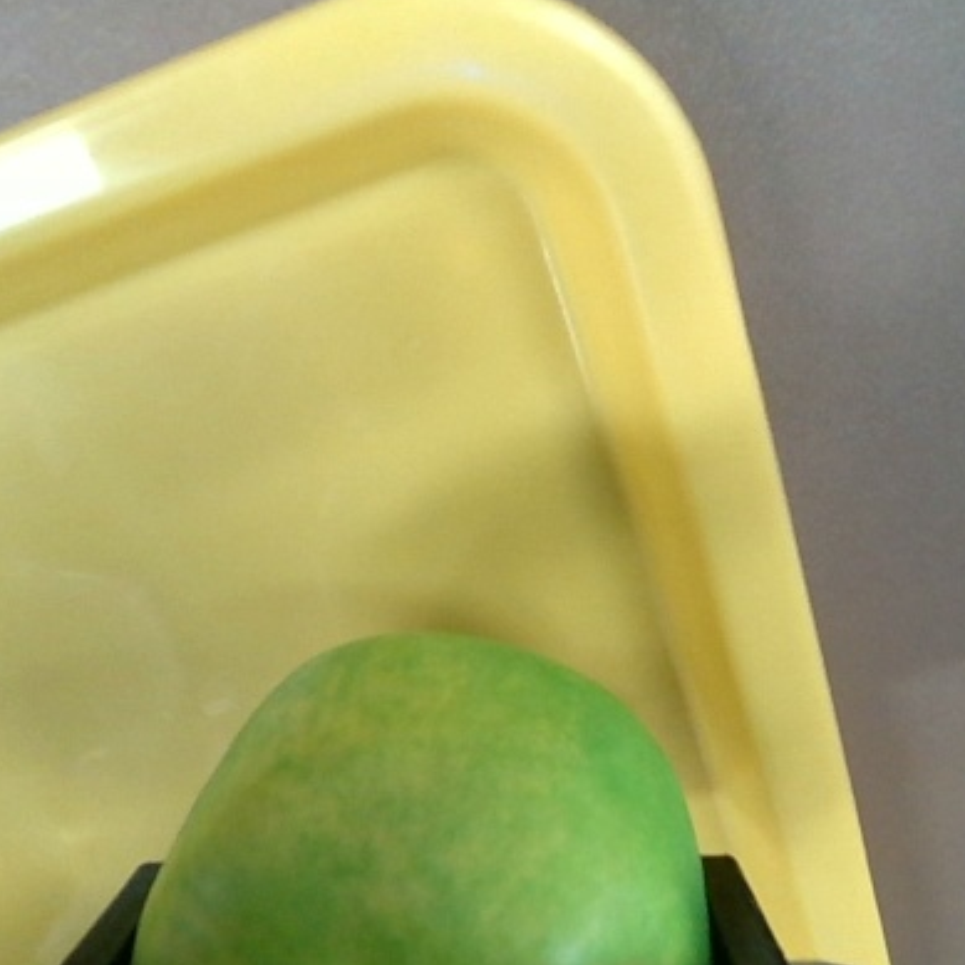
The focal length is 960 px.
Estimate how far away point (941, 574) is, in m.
0.182
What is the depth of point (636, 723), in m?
0.134
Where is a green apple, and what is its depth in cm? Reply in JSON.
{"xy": [427, 906], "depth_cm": 10.3}
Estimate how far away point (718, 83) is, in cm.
14.4
